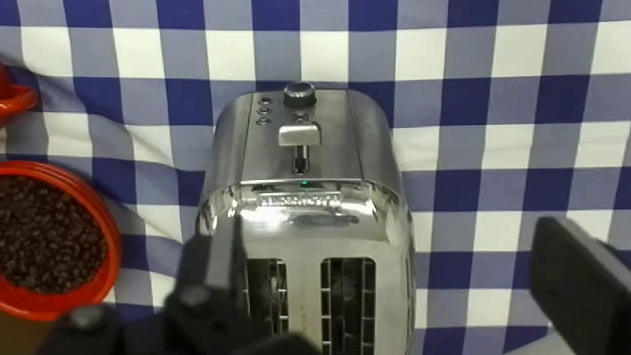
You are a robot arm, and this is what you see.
I want the one farther from the camera, the spot at pixel (363,203) or the spot at pixel (225,351). Answer in a sentence.
Answer:
Seen from the camera, of the spot at pixel (363,203) and the spot at pixel (225,351) the further one is the spot at pixel (363,203).
Determine whether the spot at pixel (362,243) or the spot at pixel (531,138) is closer to the camera. Answer in a sentence.
Answer:
Between the spot at pixel (362,243) and the spot at pixel (531,138), the one that comes first in depth is the spot at pixel (362,243).
Answer this for the image: the spot at pixel (273,161) closer to the camera than the spot at pixel (361,42)? (Y/N)
Answer:
Y.
Could you work out the distance between the spot at pixel (225,351) and the spot at pixel (361,42)? A rough figure will do. Answer in a sentence.
Answer:
Measured in 3D, the distance from the spot at pixel (225,351) to the spot at pixel (361,42) is 18 in.
Depth reading at the spot at pixel (39,213)? A rough figure will do. Answer in a sentence.
Answer:
The depth of the spot at pixel (39,213) is 23 in.
I want to know how far the spot at pixel (39,213) is from the spot at pixel (531,138). A rough figure will do. Answer in a sentence.
Answer:
Measured in 3D, the distance from the spot at pixel (39,213) to the spot at pixel (531,138) is 18 in.
